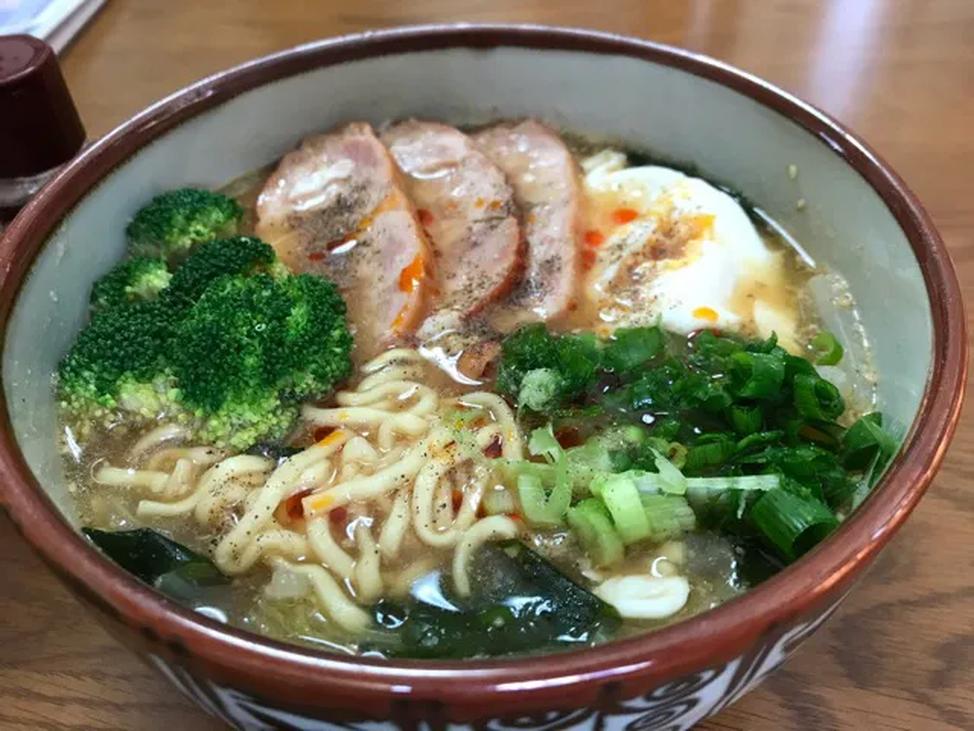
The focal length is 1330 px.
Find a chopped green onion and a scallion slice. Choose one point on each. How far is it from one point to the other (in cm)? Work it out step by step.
Chopped green onion: at (732, 483), depth ~ 25.3 cm
Scallion slice: at (792, 521), depth ~ 24.3 cm
Gap across the image ~ 1.1 cm
Depth gap = 25.3 - 24.3 = 1.0 cm
Total distance = sqrt(gap across the image**2 + depth gap**2) = sqrt(1.1**2 + 1.0**2) = 1.5 cm
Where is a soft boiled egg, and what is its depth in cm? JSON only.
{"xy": [679, 255], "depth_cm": 31.4}
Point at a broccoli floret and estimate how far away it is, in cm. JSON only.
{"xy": [259, 354], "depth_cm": 28.2}
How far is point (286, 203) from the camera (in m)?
0.330
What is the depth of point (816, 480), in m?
0.254
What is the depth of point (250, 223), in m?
0.334
